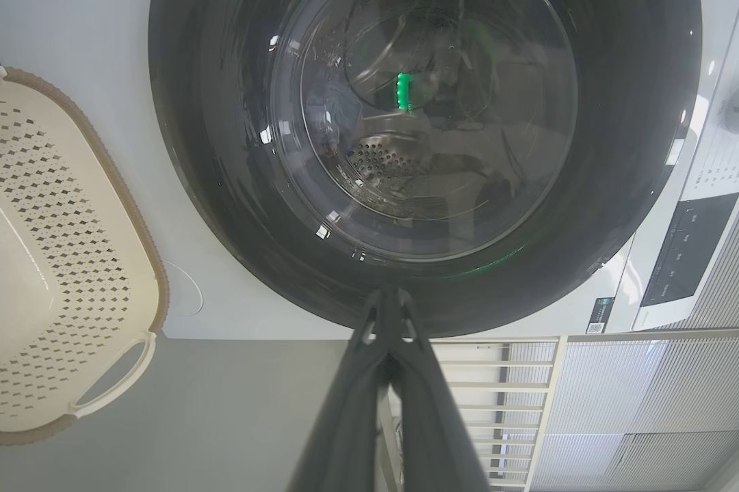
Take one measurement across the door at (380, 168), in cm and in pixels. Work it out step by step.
Physical size ≈ 44.7 cm
Edges: (176, 168), (670, 168)
Size in the image = 670 - 176 = 494 px
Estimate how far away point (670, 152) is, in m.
0.27
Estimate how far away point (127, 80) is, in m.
0.31
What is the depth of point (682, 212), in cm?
34.8
